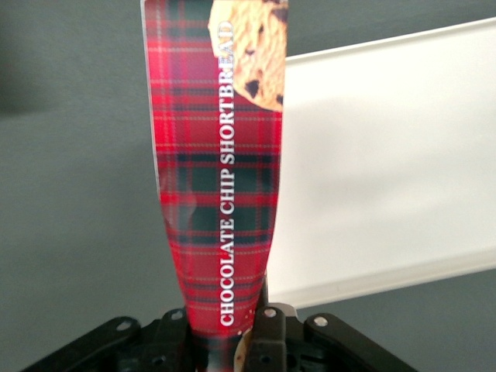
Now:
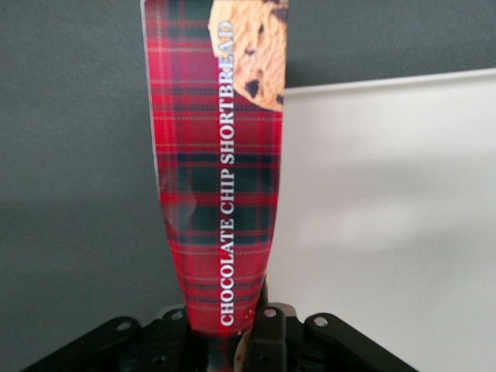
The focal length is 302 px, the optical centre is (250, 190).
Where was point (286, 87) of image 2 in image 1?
hidden
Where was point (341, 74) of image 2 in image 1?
[290, 49]
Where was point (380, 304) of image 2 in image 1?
[336, 200]
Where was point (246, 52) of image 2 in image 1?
moved
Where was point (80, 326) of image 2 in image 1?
[136, 239]
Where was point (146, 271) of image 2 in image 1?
hidden
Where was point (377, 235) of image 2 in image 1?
[327, 151]
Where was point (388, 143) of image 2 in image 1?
[325, 90]
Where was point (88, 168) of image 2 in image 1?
[135, 125]
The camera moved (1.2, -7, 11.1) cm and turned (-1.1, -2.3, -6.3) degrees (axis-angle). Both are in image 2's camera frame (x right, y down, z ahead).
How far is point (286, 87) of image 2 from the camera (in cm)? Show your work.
In image 1: hidden, so can't triangulate
Depth by eye: about 19.2 cm
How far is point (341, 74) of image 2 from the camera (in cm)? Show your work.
In image 1: (290, 49)
Lens distortion: small
Without the rotation = (290, 49) rotated by (1.1, 2.3, 6.3) degrees = (319, 47)
Shift in y = 47 - 74 = -27 px
Pixels from centre = 47 - 190 = -143 px
Depth = (focal length * move down - pixels from centre * move ahead) / shift = (302 * (-7) - (-143) * 11.1) / (-27) = (-2114 - (-1587.3)) / (-27) = -526.7 / (-27) = 19.5 cm
